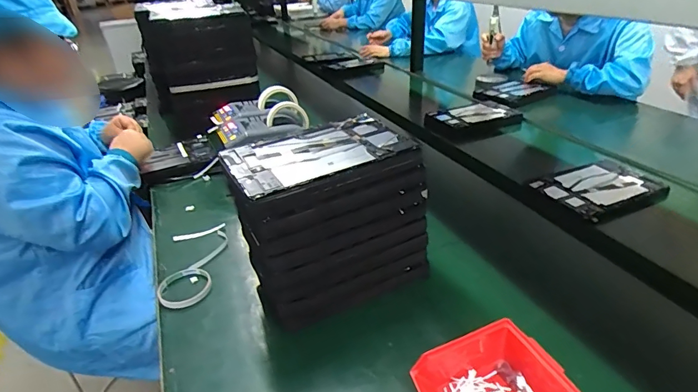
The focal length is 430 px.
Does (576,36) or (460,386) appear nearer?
(460,386)

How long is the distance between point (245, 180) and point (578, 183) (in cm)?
66.8

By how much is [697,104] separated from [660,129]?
29.6cm

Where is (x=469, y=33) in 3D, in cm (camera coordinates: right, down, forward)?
(53.4, -72.1, 187.8)

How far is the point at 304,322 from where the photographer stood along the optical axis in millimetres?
597

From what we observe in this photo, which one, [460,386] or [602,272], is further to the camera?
[602,272]

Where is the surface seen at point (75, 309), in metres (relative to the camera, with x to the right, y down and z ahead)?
(-0.584, 0.242, 0.907)

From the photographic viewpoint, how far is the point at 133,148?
1.092m

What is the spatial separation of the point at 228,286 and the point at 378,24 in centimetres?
232.3

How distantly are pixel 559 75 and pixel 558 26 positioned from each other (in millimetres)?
216

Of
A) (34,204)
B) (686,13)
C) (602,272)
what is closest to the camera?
(686,13)

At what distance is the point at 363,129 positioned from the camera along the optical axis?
0.642 metres

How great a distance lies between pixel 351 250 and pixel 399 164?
0.447ft

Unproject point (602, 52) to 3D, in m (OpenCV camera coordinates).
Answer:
(0.783, -0.444, 1.313)

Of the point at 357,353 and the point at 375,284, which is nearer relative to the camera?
the point at 357,353

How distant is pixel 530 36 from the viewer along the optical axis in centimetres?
149.2

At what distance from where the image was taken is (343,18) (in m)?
2.577

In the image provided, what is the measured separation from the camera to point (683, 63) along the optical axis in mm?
1445

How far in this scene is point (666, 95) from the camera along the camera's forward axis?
1.507 meters

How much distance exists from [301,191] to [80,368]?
31.82 inches

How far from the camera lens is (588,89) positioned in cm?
126.9

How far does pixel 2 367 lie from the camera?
5.201ft

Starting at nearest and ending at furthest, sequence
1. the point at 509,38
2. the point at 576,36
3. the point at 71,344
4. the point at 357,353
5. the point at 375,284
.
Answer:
1. the point at 357,353
2. the point at 375,284
3. the point at 71,344
4. the point at 576,36
5. the point at 509,38
